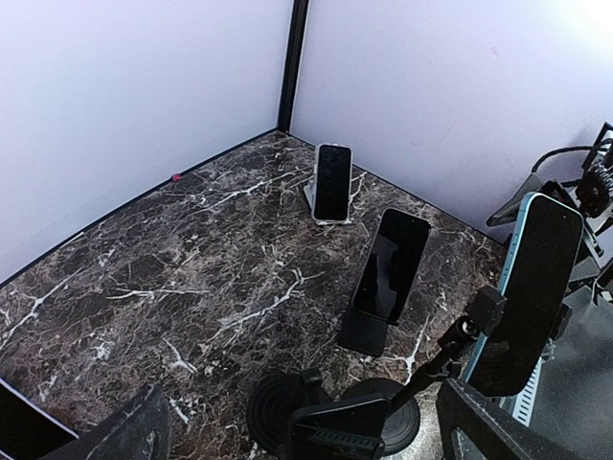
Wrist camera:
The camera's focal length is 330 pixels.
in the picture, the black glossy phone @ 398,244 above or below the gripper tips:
above
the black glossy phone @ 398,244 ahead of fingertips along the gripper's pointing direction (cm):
31.8
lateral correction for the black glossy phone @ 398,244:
right
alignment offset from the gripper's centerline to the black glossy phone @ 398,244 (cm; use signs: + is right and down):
(12.9, 10.1)
